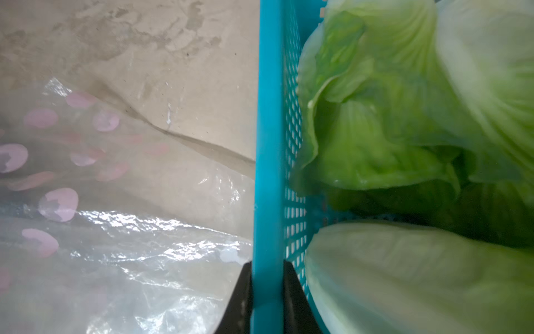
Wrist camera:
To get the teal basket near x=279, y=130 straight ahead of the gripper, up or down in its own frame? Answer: Up
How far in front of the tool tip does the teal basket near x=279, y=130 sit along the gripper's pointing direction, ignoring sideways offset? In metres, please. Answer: 0.027 metres
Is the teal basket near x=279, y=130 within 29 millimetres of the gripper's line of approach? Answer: No
